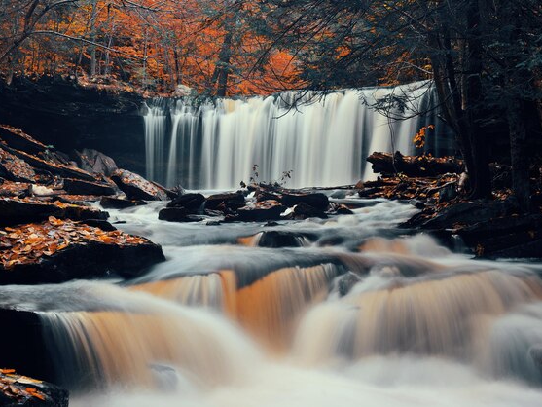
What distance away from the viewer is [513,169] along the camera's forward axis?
8.82 meters

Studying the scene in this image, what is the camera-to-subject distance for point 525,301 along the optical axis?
6145mm

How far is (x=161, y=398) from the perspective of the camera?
4491 millimetres

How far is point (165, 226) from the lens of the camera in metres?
11.2

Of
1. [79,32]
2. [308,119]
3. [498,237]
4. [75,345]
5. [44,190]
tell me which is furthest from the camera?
[79,32]

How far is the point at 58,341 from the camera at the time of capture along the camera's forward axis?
4601 mm

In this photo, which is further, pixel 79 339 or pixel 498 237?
pixel 498 237

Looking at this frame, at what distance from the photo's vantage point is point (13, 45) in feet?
32.4

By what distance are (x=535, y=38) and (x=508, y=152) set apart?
5076mm

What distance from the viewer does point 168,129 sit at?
916 inches

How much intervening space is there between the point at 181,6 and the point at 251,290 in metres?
5.67

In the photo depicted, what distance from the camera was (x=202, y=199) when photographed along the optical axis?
44.6 ft

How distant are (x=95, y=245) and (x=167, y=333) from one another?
1.96 metres

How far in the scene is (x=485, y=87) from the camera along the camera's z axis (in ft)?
27.4

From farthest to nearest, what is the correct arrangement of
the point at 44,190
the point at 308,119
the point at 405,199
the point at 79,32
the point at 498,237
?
the point at 79,32
the point at 308,119
the point at 44,190
the point at 405,199
the point at 498,237

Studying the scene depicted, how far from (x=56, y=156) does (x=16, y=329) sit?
18.2 m

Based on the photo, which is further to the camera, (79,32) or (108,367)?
(79,32)

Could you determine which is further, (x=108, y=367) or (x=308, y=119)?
(x=308, y=119)

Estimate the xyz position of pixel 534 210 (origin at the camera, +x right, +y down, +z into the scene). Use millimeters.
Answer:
(4451, 123, 8536)

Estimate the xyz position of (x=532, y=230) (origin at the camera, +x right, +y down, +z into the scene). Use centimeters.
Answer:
(413, 42, 799)

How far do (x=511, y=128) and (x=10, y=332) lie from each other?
797 centimetres

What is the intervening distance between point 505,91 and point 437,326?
358 centimetres

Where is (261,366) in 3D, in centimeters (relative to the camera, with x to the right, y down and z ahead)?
(-10, 170, 535)
